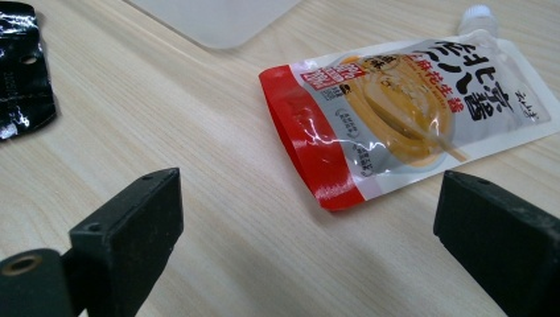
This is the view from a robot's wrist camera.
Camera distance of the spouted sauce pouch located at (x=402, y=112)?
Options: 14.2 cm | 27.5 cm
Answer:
14.2 cm
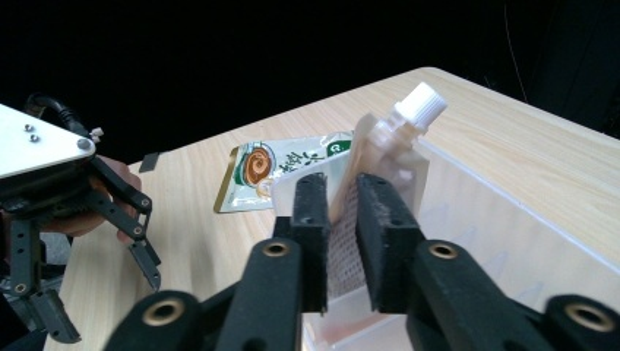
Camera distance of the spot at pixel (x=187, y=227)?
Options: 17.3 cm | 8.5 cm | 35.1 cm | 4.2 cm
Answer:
35.1 cm
